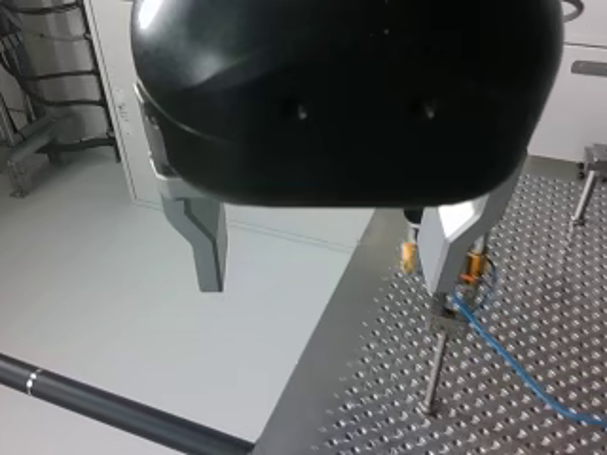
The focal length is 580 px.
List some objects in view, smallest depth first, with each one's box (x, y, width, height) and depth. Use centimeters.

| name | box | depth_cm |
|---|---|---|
| orange pneumatic fitting | [461, 252, 26, 32] | 45.9 |
| white cabinet | [89, 0, 283, 250] | 178.3 |

